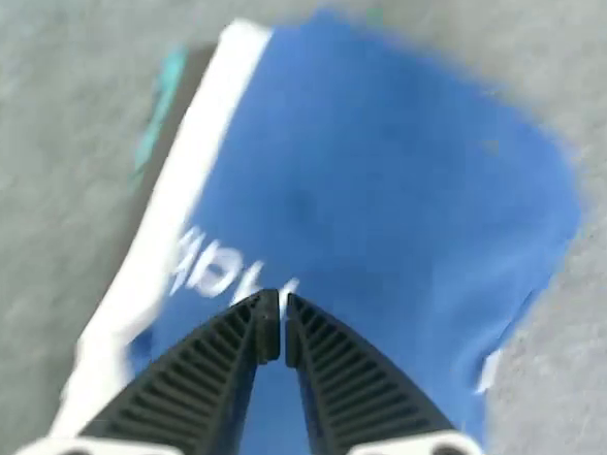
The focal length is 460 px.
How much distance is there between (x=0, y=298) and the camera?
20.2 centimetres

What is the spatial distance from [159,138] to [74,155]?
0.04m

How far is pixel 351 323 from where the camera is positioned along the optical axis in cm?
16.3

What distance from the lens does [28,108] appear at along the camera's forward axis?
197mm

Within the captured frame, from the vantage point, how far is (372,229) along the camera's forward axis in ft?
0.53

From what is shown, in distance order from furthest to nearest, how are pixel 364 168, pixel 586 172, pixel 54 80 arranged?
pixel 586 172 > pixel 54 80 > pixel 364 168

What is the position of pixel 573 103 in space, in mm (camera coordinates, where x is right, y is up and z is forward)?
(171, 79, 293)

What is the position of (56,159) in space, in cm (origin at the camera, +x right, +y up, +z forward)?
(-10.6, 2.9, 20.3)

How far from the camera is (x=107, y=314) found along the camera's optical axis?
18.0 centimetres

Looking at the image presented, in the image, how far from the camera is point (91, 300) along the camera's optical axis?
213mm

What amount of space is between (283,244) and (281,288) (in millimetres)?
16

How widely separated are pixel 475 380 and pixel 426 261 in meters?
0.05

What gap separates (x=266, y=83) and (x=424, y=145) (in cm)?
5.8

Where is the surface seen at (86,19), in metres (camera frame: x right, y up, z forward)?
(-0.093, 0.089, 0.201)

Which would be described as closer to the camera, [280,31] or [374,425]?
[374,425]

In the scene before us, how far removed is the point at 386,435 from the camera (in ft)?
0.27

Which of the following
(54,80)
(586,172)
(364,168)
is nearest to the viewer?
(364,168)

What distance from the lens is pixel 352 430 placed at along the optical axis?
0.08 meters

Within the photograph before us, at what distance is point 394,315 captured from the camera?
0.16 meters

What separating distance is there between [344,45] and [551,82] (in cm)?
19.1

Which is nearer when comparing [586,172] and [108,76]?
[108,76]

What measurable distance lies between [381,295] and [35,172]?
0.505 ft

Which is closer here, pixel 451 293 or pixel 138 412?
pixel 138 412
